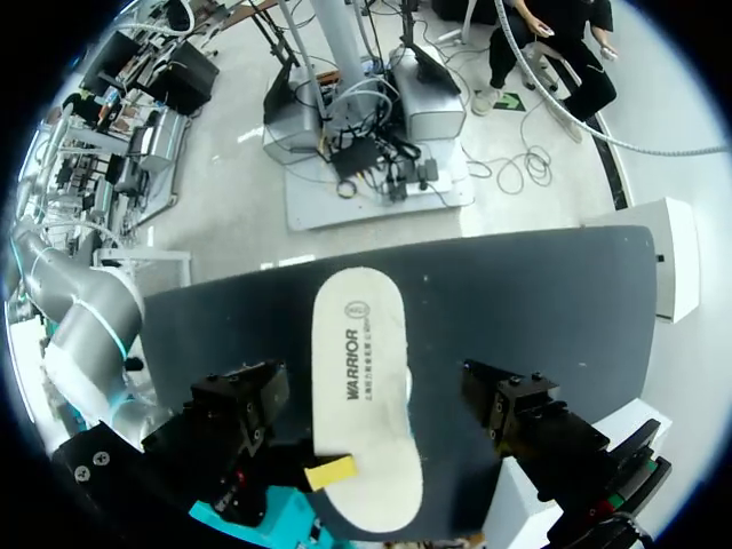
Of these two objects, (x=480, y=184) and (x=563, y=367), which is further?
(x=480, y=184)

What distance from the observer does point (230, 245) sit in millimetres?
1127

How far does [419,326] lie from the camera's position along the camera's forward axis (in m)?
0.294

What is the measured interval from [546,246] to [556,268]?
0.114ft

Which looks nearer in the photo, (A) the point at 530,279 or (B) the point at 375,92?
(A) the point at 530,279

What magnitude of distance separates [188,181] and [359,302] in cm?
173.2

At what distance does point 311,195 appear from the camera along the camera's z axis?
0.988m

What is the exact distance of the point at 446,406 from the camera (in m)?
0.294

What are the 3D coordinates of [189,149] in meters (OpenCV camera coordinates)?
(-1.321, -0.956, 1.175)

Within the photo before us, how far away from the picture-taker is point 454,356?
290 millimetres

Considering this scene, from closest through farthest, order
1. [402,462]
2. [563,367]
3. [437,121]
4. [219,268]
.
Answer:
[402,462] < [563,367] < [437,121] < [219,268]

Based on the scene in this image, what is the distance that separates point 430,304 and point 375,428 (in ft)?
0.564

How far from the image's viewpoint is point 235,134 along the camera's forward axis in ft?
3.651

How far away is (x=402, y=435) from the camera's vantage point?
6.05 inches

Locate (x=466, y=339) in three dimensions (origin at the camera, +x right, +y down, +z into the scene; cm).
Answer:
(11.9, 7.3, 28.7)

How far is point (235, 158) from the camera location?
111.4cm

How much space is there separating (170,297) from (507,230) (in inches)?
47.30

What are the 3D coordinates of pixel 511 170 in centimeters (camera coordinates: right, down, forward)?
(67.3, -53.4, 94.2)

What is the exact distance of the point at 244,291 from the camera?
12.88 inches

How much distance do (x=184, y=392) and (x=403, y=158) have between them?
1.064 m

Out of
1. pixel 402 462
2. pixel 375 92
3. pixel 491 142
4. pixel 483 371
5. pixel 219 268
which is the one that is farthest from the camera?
pixel 219 268

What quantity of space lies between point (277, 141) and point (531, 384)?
0.987 metres
